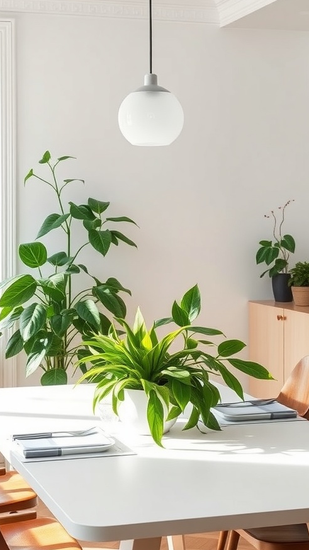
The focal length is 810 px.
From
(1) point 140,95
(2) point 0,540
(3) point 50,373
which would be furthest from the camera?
(3) point 50,373

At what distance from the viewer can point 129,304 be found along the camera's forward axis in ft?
15.8

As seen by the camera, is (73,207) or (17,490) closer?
(17,490)

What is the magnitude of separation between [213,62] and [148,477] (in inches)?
134

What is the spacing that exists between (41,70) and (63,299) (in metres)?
1.35

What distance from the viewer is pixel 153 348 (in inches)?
98.0

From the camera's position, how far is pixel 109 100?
15.5ft

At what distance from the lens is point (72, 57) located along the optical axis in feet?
15.2

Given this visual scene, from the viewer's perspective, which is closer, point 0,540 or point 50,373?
point 0,540

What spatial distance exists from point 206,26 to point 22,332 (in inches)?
86.8

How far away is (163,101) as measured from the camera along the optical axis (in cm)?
278

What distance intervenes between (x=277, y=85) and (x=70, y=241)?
1.64 m

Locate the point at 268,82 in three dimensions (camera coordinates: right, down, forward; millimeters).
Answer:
(710, -1201, 5034)

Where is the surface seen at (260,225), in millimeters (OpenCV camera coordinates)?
(668, -310, 5102)

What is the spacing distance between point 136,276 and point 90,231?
608 mm

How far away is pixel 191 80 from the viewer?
4872mm

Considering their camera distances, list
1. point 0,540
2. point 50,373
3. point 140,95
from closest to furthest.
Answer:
point 0,540 < point 140,95 < point 50,373

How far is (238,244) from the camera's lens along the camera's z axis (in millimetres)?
5054

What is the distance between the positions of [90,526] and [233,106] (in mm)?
3689

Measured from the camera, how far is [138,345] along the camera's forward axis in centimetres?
256

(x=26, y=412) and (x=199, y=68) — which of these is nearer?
(x=26, y=412)

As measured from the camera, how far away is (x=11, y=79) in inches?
178

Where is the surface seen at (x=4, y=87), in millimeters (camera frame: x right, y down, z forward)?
(-844, -1057, 4532)
